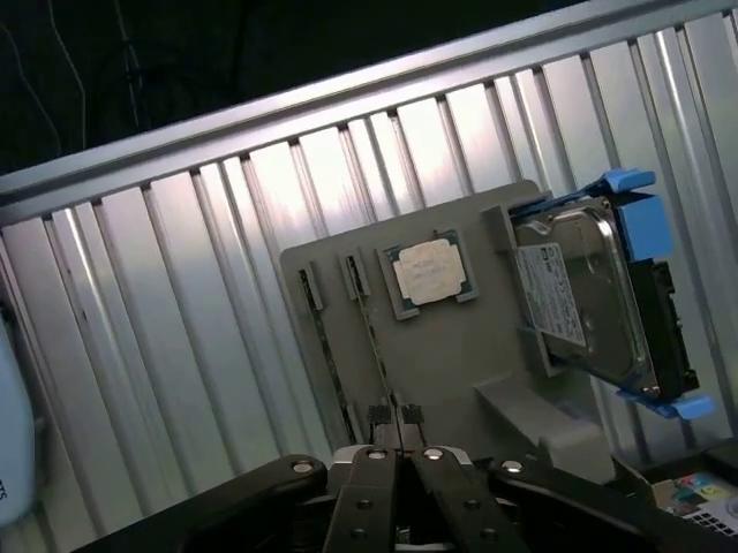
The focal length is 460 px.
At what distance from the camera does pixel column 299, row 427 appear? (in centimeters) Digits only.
35.5
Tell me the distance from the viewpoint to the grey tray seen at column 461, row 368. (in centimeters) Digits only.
35.1
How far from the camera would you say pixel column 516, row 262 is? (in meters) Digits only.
0.327
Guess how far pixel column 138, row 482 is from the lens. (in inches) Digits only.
13.9
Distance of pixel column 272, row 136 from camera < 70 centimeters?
yes
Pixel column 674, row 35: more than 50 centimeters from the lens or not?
no
